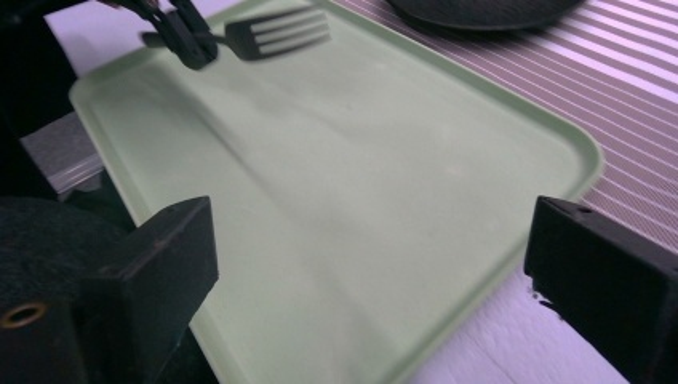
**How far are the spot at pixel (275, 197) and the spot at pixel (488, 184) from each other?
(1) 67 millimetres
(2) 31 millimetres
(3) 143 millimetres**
3

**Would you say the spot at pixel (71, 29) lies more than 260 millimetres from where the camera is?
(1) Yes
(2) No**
1

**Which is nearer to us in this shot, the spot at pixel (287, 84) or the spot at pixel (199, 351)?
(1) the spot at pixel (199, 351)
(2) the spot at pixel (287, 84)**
1

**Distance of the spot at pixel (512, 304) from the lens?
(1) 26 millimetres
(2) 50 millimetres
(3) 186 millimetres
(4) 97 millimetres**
3

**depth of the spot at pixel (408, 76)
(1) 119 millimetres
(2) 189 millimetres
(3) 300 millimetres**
3

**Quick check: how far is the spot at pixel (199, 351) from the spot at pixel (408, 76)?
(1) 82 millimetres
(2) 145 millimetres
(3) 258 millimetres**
3

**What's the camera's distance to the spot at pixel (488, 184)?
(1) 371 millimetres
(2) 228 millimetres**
2

